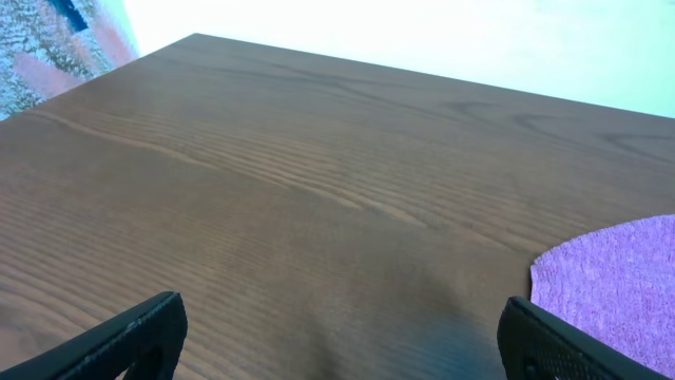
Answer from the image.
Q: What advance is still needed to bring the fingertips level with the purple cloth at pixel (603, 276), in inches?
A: Approximately 5.9 in.
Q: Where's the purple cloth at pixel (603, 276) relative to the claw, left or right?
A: Going by the photo, right.
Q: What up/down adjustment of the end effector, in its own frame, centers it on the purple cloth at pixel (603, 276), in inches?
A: It's 4.5 in down in the gripper's frame.
